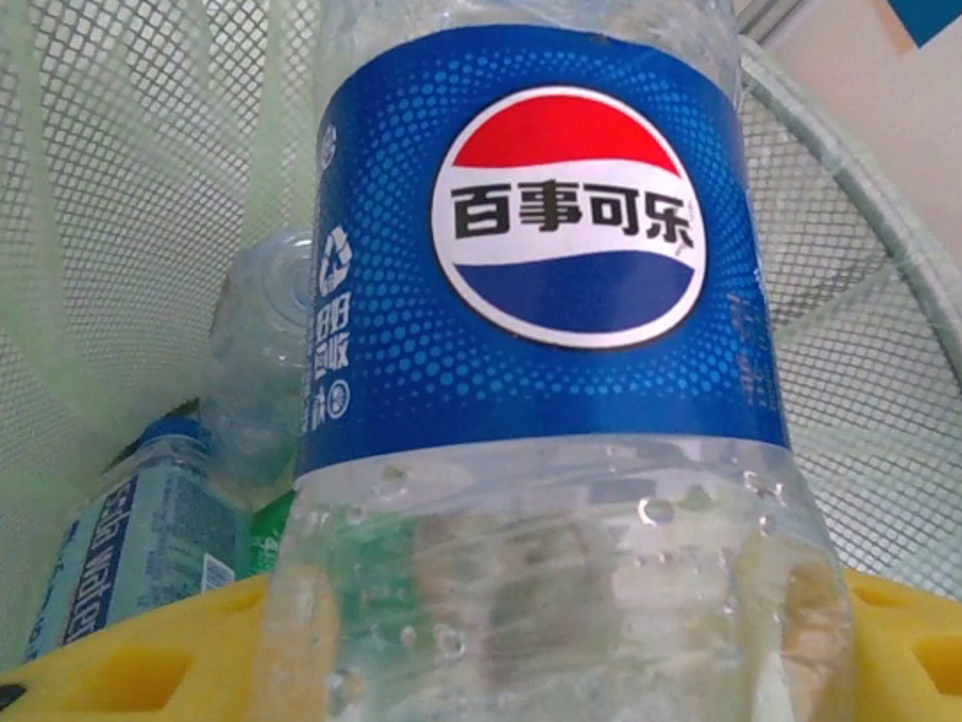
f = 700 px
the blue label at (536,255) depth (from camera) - 6.2 cm
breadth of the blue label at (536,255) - 4.7 cm
